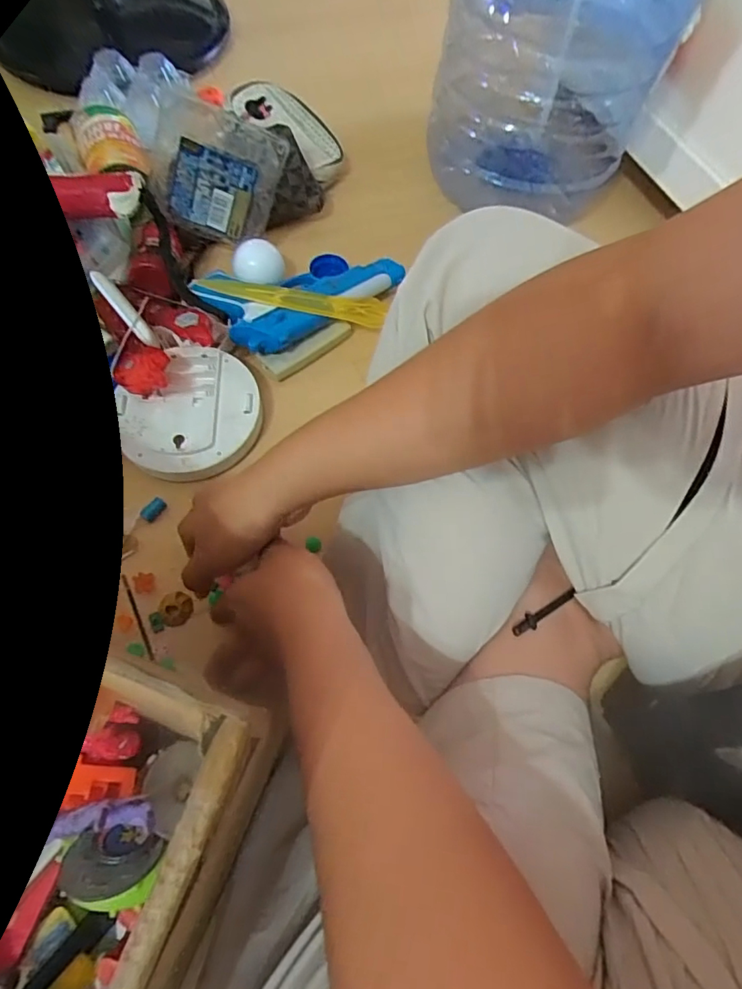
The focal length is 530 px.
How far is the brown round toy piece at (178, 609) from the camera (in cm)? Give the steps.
Endpoints: (177, 591), (177, 627)
Physical span: about 3.0 cm
Span in pixels = 627 - 591 = 36 px
Depth = focal length * physical span / span in pixels = 530 * 3.0 / 36 = 44.2 cm
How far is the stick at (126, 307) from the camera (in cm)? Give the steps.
Endpoints: (93, 271), (155, 347)
Physical span: about 9.2 cm
Span in pixels = sqrt((155 - 93)^2 + (347 - 271)^2) = 98 px
Depth = focal length * physical span / span in pixels = 530 * 9.2 / 98 = 49.8 cm
